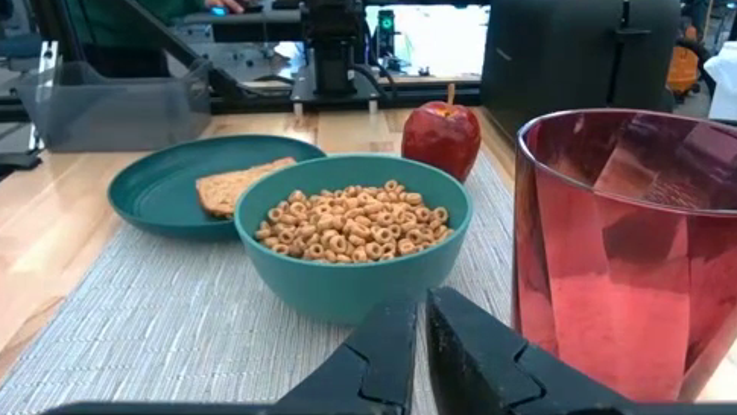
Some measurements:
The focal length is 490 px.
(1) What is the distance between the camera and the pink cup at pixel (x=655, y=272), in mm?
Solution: The camera is 140 mm from the pink cup at pixel (x=655, y=272).
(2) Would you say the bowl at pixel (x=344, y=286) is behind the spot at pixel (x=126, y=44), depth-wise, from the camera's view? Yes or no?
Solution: no
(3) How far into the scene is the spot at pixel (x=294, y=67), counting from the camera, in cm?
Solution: I'd say 88.9 cm.
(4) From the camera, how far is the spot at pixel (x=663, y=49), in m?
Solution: Roughly 0.469 m.
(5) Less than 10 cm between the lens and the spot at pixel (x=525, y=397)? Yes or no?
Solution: yes
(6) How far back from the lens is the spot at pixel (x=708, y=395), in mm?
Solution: Somewhere near 267 mm.
